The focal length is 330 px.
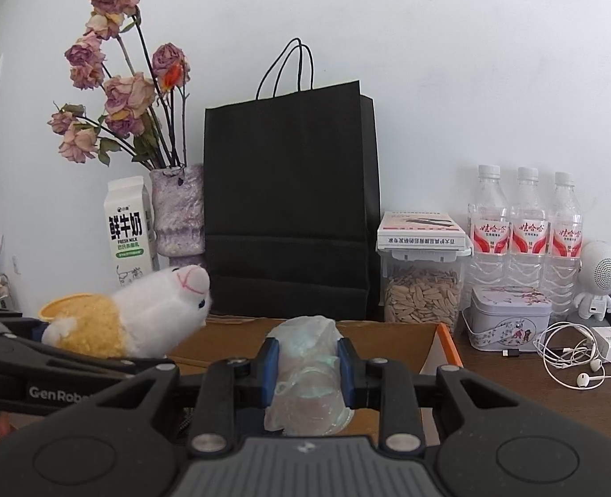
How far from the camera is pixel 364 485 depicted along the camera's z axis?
0.042 metres

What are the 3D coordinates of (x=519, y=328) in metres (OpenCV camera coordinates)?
(0.263, 0.095, 0.335)

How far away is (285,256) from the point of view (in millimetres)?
459

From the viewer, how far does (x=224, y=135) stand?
0.467m

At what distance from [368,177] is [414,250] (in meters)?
0.112

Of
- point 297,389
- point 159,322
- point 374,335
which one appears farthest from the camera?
point 374,335

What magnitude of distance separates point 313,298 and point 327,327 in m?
0.315

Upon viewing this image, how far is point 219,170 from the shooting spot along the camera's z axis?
0.478 m

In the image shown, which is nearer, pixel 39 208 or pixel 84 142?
pixel 84 142

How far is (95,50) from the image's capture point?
14.25 inches

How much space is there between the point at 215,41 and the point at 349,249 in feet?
1.600

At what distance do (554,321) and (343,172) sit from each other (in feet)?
1.244

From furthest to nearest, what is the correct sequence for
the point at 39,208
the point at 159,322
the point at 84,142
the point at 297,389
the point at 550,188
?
the point at 39,208 > the point at 84,142 > the point at 550,188 > the point at 159,322 > the point at 297,389

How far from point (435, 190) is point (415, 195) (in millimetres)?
32

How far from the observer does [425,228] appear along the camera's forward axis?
13.67 inches

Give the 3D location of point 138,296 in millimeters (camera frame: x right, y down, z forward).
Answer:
(-99, 27, 177)

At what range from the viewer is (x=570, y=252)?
35.9 centimetres

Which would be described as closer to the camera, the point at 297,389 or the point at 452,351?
the point at 297,389

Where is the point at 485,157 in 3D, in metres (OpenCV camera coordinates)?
(0.268, -0.140, 0.431)

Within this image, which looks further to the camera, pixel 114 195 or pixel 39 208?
pixel 39 208

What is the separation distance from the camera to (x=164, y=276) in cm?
19.5

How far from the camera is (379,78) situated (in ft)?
1.518

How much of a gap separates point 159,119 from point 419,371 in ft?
1.906
